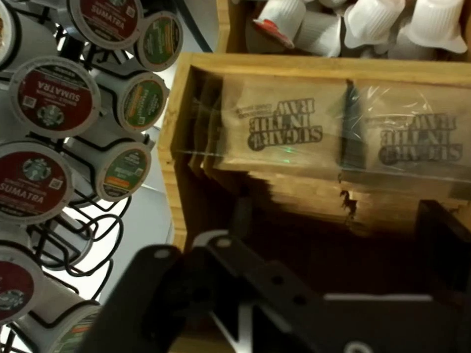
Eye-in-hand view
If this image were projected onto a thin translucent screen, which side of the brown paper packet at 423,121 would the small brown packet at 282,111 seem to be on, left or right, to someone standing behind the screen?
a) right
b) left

a)

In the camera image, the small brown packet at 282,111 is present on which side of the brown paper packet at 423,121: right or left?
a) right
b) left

b)

